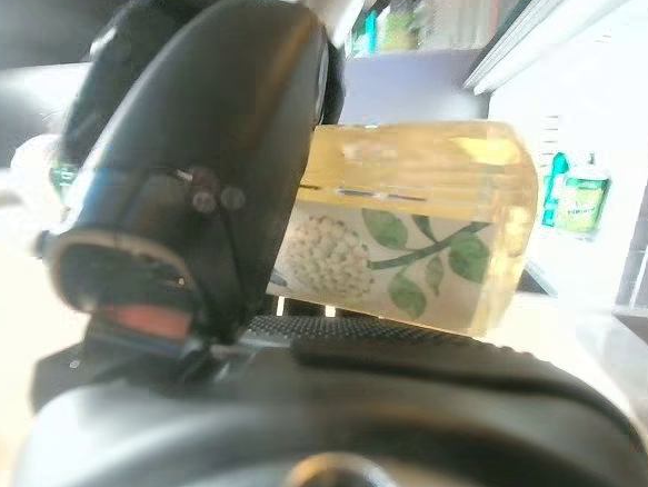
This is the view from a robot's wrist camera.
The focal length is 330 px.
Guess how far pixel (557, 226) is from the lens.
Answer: ~550 millimeters.
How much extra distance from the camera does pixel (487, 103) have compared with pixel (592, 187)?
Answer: ~450 millimeters.
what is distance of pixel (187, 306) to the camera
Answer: ~56 millimeters.
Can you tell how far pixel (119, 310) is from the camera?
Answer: ~56 millimeters.
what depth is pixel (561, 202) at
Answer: ~529 millimeters.
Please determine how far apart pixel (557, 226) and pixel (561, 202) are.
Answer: ~41 millimeters.
